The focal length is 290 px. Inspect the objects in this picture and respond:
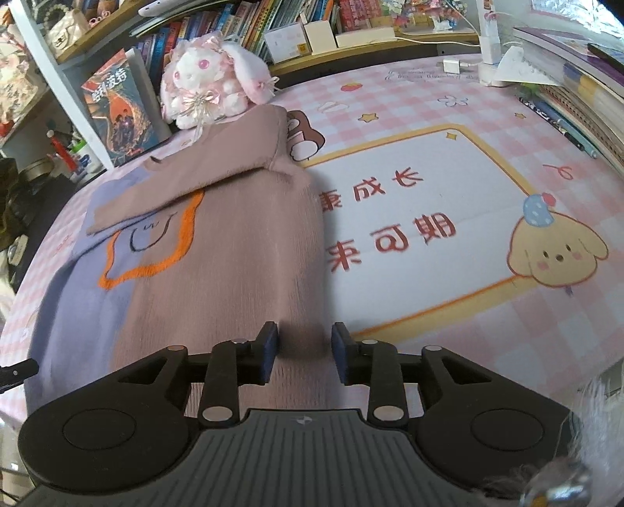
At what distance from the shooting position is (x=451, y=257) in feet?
0.583

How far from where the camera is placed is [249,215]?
0.232 m

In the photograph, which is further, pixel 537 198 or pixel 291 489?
pixel 537 198

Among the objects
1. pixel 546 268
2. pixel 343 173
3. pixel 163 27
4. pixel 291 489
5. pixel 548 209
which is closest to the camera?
pixel 291 489

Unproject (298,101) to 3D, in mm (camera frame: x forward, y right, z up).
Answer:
(431, -5, 261)

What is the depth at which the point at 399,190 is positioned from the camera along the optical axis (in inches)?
9.09

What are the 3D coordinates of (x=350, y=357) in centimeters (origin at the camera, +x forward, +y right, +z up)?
(9.6, 1.7, -3.4)

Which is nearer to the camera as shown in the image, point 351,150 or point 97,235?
point 351,150

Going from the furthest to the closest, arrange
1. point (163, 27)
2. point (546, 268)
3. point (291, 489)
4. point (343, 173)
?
point (163, 27) → point (343, 173) → point (546, 268) → point (291, 489)

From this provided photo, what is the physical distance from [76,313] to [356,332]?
0.280m

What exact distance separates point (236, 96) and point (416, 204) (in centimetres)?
39.4

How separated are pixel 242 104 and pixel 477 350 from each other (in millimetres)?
503

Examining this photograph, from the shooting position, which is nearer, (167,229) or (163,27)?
(167,229)

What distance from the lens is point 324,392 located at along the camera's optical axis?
13.3 cm

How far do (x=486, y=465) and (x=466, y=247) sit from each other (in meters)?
0.170

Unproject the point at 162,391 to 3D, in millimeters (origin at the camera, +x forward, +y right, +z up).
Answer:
(61, -35, -33)

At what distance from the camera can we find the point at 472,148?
9.41 inches

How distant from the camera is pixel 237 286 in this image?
0.191m

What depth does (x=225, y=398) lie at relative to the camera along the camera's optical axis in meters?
0.063

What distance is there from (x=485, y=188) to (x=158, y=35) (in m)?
0.685

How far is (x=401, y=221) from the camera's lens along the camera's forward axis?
0.688 feet

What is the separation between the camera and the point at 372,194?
0.237 m

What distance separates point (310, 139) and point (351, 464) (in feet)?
1.118
